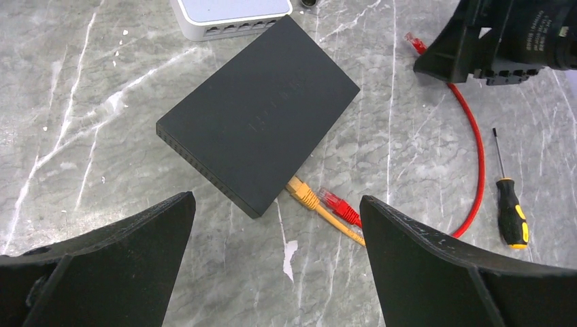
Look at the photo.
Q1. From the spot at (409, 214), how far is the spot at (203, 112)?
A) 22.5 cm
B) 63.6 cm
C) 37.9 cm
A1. A

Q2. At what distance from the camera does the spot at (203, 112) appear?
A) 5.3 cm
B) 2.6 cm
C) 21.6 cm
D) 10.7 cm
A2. C

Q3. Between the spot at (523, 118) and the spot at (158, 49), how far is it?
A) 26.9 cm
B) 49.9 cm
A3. B

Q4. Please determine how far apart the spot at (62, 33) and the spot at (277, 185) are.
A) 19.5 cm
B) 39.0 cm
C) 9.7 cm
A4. A

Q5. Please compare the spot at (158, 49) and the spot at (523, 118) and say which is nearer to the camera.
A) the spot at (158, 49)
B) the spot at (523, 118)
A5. A

